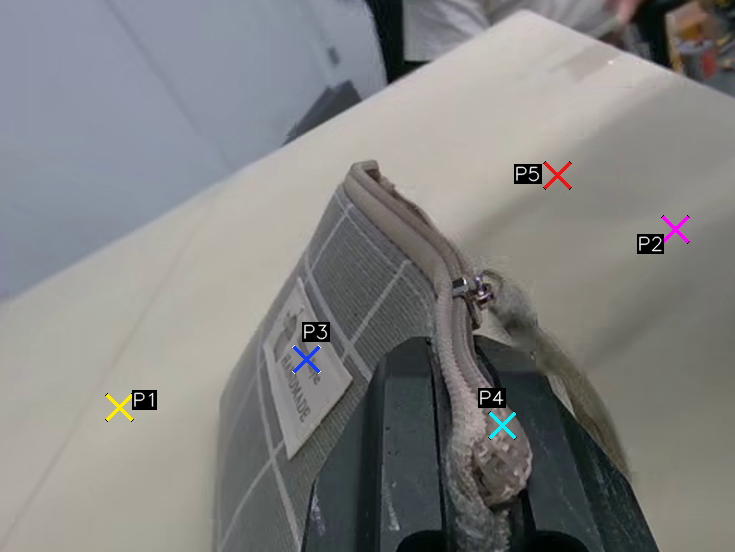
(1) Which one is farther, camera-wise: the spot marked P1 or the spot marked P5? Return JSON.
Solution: {"result": "spot marked P1"}
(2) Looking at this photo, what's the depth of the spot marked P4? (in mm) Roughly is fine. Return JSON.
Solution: {"result_mm": 65}
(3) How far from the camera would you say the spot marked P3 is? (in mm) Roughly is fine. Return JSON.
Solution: {"result_mm": 170}
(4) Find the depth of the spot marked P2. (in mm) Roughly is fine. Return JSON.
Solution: {"result_mm": 210}
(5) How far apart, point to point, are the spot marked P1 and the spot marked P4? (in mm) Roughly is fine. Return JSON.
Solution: {"result_mm": 341}
